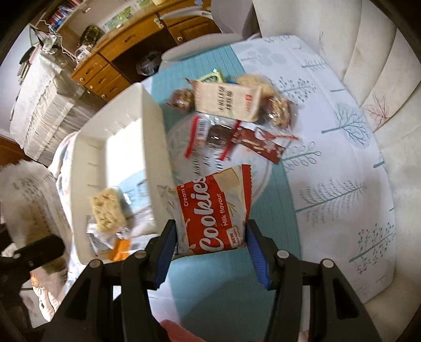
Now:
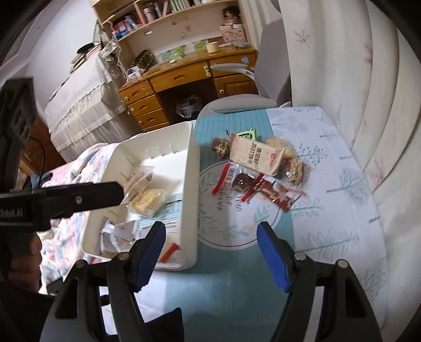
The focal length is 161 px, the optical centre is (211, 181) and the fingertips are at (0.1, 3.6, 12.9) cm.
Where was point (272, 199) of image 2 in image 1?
[257, 150]
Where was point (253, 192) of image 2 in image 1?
[233, 144]
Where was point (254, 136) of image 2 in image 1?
[221, 77]
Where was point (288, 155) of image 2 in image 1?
[267, 93]
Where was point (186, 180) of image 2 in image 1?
[146, 153]
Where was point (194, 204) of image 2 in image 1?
[166, 177]
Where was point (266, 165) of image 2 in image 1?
[242, 110]
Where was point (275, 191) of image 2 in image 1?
[259, 140]
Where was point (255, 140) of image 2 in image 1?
[223, 82]
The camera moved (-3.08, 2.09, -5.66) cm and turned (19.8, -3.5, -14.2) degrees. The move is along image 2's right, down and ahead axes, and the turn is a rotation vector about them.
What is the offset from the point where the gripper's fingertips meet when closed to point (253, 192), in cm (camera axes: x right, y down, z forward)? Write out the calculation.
Same point in image 1: (233, 144)
Lens distortion: small
With the camera's turn undone = (233, 144) rotated by (-19.8, 3.5, 14.2) degrees = (244, 207)
Shift in y = 207 - 192 = 15 px
Pixels from centre = 207 - 181 = 26 px
Depth = (focal length × move down - pixels from centre × move ahead) / shift = (161 × 2.09 - 26 × (-5.66)) / 15 = (336.49 - (-147.16)) / 15 = 483.65 / 15 = 32.2 cm
Right of the camera ≈ 8.7 cm
Down from the camera ≈ 2.2 cm
Offset = (right, down, depth) - fingertips = (8.7, 2.2, 32.2) - (0.1, 3.6, 12.9) = (8.6, -1.4, 19.3) cm
Is that point where the fingertips would close? no
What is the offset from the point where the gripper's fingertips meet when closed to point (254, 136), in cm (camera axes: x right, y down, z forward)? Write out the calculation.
Same point in image 1: (221, 77)
Lens distortion: too large to triangulate
Depth by eye ≈ 33.5 cm
Right of the camera ≈ 9.6 cm
Down from the camera ≈ -10.0 cm
Offset = (right, down, depth) - fingertips = (9.6, -10.0, 33.5) - (0.1, 3.6, 12.9) = (9.5, -13.6, 20.6) cm
Is that point where the fingertips would close? no
